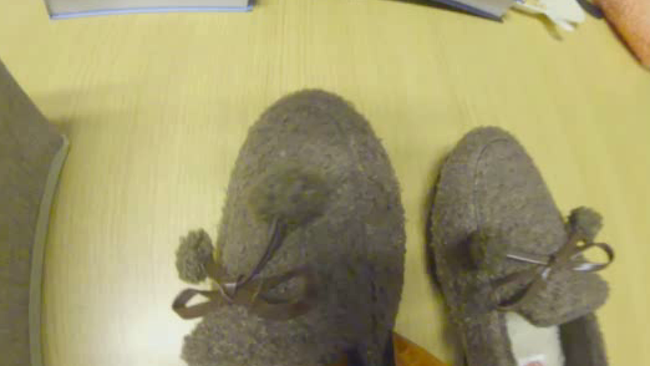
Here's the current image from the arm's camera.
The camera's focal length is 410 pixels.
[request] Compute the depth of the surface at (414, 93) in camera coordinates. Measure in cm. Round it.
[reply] ~29 cm
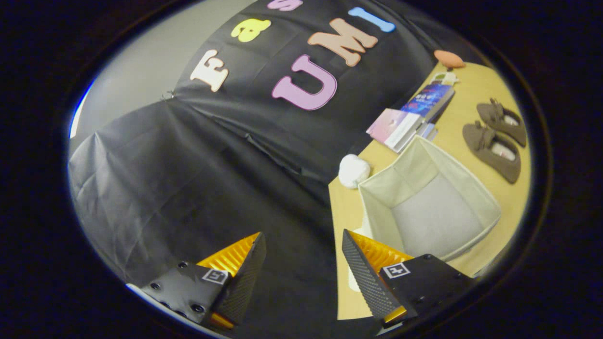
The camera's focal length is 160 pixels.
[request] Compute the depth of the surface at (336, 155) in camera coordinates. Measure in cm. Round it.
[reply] ~96 cm
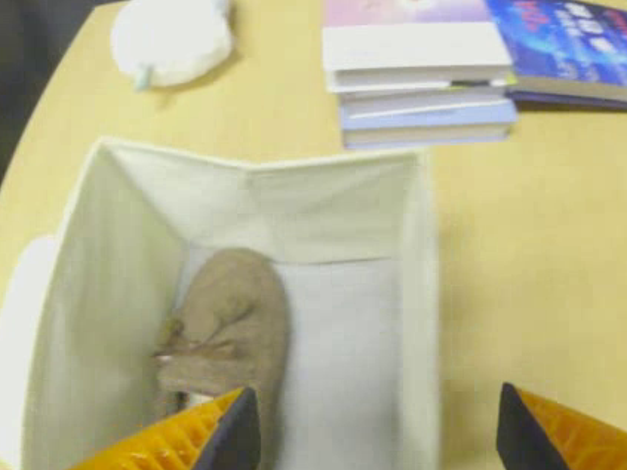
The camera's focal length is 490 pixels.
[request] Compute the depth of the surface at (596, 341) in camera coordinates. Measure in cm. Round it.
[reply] ~33 cm
